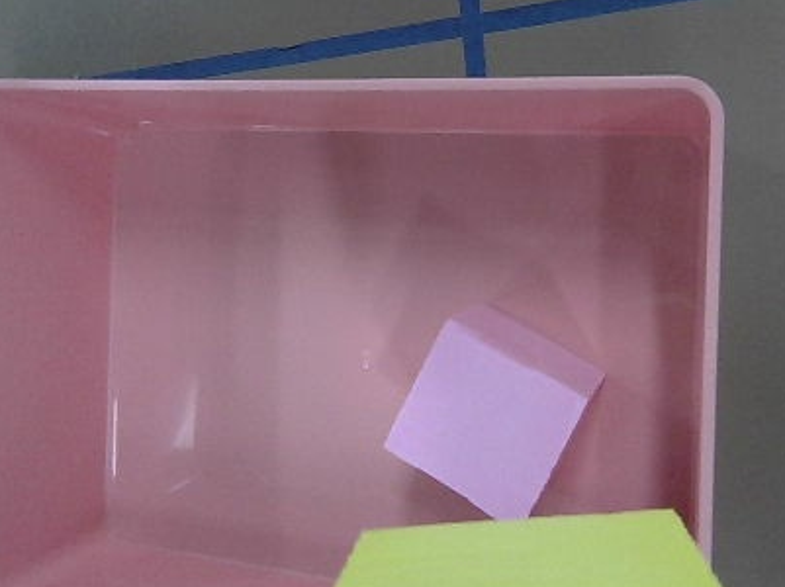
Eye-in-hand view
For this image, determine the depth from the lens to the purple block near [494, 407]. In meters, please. 0.357 meters from the camera.
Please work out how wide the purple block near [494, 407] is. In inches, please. Probably around 2.5 inches.
